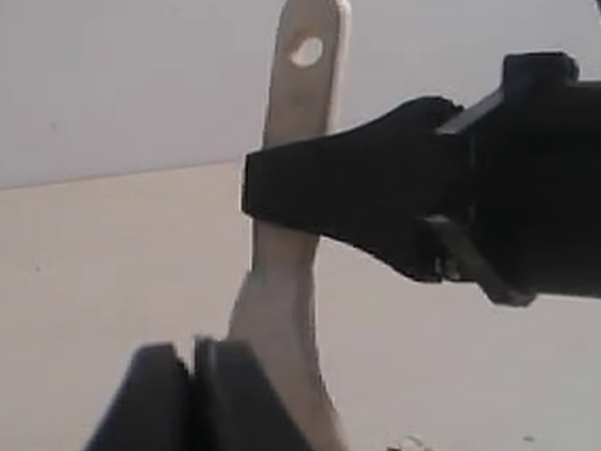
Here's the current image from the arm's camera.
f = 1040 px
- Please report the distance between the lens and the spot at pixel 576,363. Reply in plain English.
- In camera coordinates, the spot at pixel 576,363 has a depth of 58.7 centimeters.
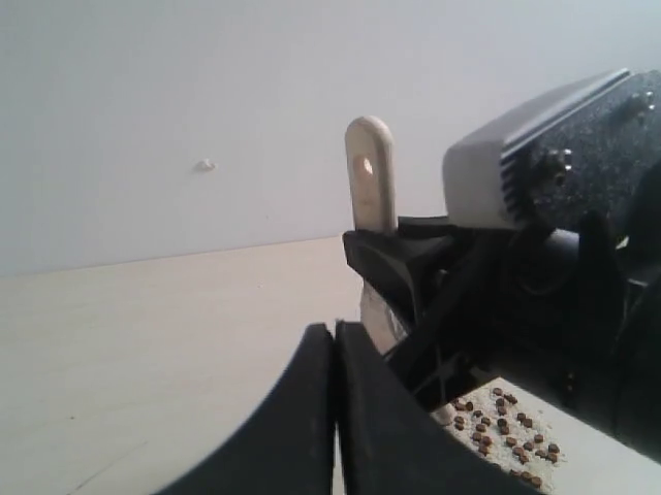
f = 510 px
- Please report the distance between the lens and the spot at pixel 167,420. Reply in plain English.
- In camera coordinates, the spot at pixel 167,420 has a depth of 41.3 centimeters.
